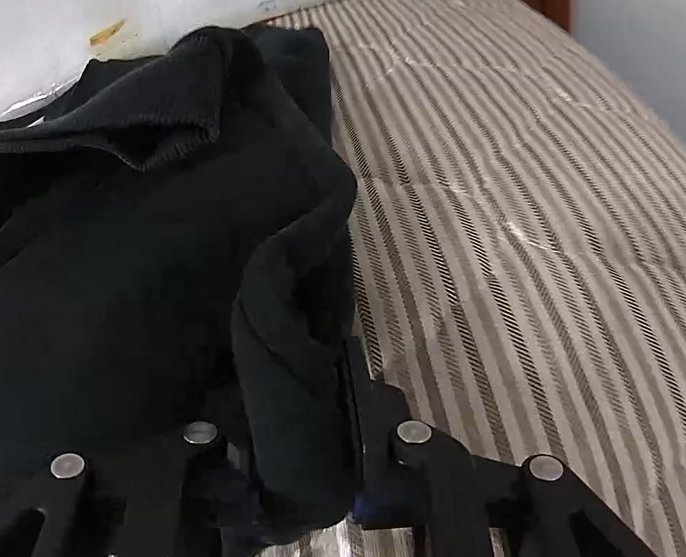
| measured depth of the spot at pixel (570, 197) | 17.1 cm |
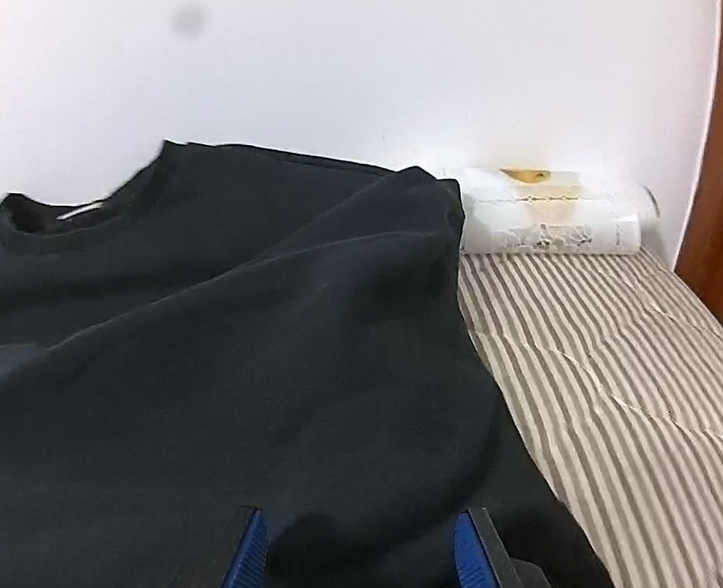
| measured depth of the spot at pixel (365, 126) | 36.0 cm |
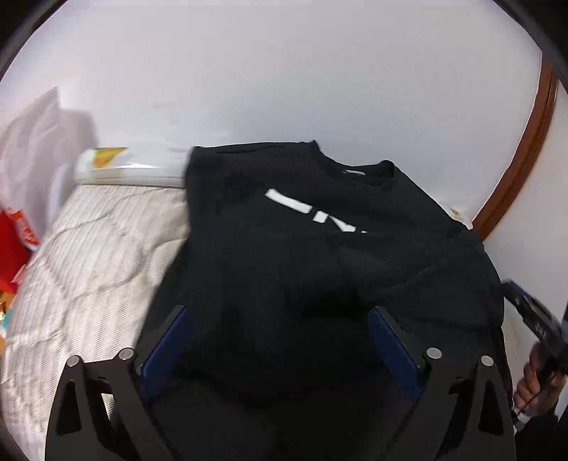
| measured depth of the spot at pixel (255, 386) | 12.7 cm |
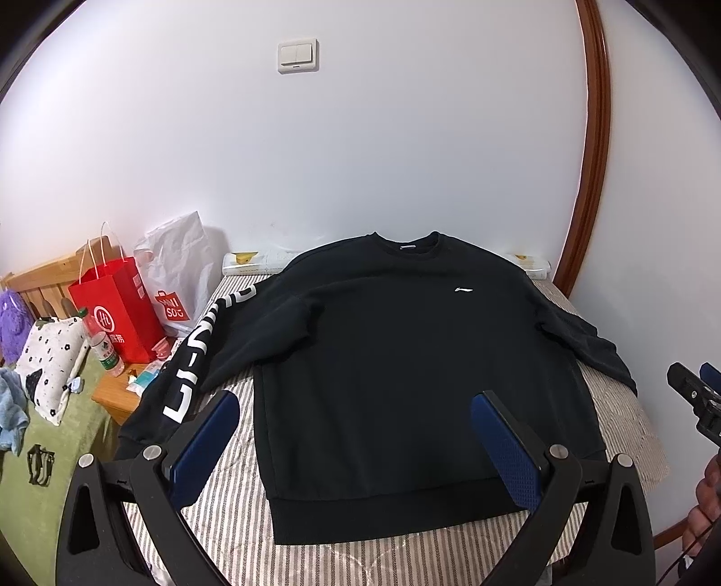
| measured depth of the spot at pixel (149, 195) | 56.7 cm |
